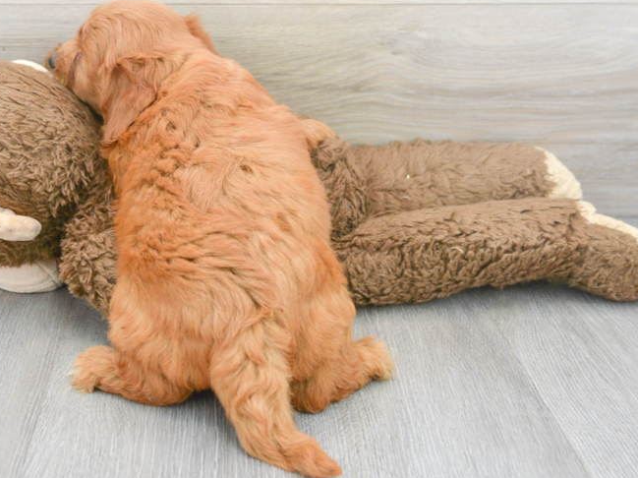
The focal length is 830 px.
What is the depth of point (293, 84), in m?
0.749
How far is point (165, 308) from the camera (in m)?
0.537
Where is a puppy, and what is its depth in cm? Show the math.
Location: (212, 237)
Edge pixels: (126, 1), (303, 473)
Span in the image = sqrt((303 - 126)^2 + (473 - 1)^2) = 504 px
True span: about 33.6 cm
Depth = focal length * true span / span in the image = 830 * 33.6 / 504 = 55.3 cm
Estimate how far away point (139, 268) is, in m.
0.551
